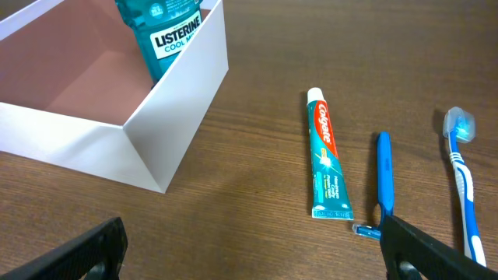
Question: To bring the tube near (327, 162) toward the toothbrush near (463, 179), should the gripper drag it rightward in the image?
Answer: yes

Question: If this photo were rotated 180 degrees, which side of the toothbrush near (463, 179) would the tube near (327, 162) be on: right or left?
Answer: right

